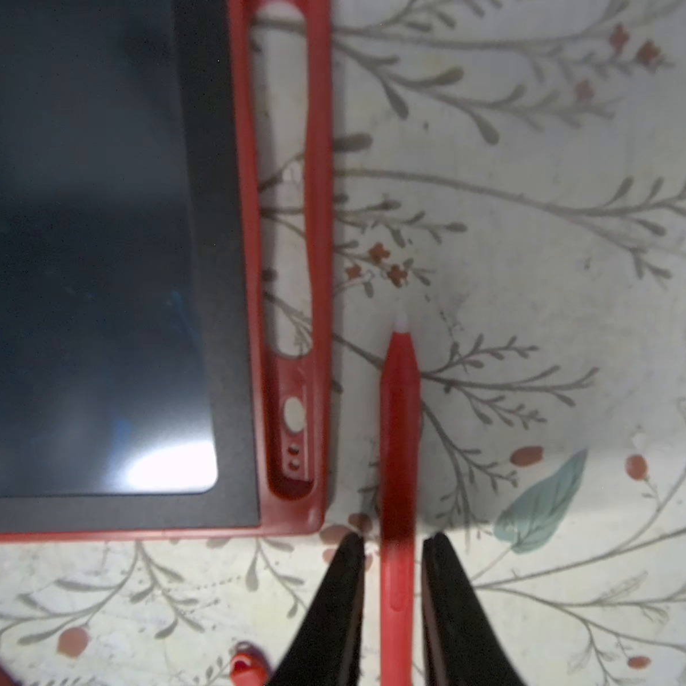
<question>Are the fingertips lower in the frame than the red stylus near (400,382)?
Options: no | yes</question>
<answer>yes</answer>
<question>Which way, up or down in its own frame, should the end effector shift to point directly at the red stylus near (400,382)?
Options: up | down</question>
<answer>up</answer>
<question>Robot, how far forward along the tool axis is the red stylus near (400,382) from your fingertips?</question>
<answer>10 mm</answer>
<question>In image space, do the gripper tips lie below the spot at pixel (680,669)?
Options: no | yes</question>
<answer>no</answer>
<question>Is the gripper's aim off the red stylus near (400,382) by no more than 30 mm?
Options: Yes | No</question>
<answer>No</answer>
